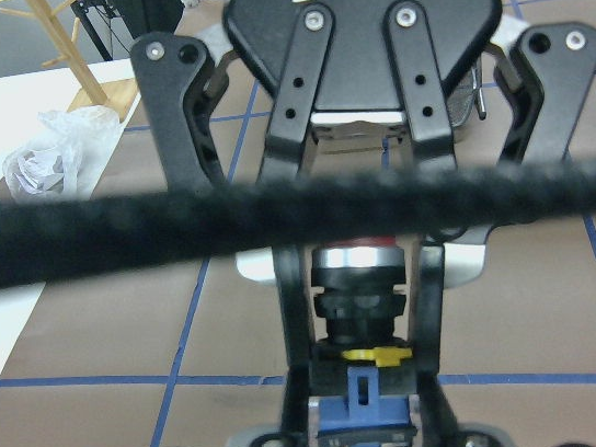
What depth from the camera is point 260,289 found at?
634mm

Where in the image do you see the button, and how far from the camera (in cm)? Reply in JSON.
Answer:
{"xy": [358, 284], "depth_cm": 14.4}

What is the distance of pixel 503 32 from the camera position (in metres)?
0.144

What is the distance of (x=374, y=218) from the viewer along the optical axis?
12.4cm

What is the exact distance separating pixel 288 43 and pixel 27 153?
3.241 feet

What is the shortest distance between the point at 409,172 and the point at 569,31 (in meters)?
0.066

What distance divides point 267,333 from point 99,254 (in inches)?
19.79

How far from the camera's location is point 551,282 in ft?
1.796

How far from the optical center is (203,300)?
0.646 meters

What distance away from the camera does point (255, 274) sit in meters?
0.147

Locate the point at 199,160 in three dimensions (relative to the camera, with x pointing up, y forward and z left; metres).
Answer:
(0.018, 0.146, 0.028)

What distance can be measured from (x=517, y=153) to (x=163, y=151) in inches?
4.06

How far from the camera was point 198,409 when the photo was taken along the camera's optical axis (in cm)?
55.3

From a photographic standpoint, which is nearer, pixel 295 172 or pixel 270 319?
pixel 295 172

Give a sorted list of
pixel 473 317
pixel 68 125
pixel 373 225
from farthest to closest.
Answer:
pixel 68 125, pixel 473 317, pixel 373 225

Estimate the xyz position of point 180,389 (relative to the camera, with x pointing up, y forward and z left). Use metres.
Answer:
(-0.185, 0.574, 0.131)

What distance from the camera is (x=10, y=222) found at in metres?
0.100

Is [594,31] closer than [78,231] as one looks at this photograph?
No
